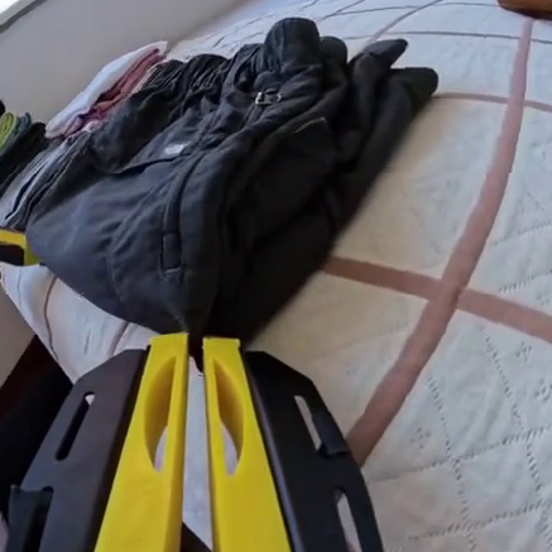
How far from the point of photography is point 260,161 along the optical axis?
7.05 inches

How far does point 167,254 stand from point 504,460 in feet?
0.53

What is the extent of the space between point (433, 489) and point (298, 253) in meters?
0.13

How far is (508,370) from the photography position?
0.12 metres

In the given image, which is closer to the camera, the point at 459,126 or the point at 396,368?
the point at 396,368

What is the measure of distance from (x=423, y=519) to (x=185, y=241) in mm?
150

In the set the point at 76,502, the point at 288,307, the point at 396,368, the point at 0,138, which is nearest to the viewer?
the point at 76,502

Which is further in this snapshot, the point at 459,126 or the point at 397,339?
the point at 459,126

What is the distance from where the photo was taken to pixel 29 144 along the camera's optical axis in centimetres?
77.0

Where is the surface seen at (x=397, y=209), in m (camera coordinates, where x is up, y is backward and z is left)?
(0.039, -0.199, -0.068)

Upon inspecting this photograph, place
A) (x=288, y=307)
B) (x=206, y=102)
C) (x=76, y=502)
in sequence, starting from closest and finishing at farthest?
(x=76, y=502) < (x=288, y=307) < (x=206, y=102)

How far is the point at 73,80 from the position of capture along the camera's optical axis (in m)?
1.16

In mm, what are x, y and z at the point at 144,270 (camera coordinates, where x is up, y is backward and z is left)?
(5, -170, 65)

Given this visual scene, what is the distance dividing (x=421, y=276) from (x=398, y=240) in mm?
26

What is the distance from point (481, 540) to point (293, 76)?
0.27 metres

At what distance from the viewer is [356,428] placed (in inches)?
5.28

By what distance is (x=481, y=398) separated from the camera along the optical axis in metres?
0.12

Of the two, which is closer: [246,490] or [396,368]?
[246,490]

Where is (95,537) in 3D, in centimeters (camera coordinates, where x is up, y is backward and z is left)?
(-4.8, -4.8, 3.4)

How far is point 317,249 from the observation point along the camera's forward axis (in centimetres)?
19.4

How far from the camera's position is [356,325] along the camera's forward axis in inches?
6.44

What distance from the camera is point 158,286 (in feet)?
0.53

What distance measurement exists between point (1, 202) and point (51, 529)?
2.745 feet
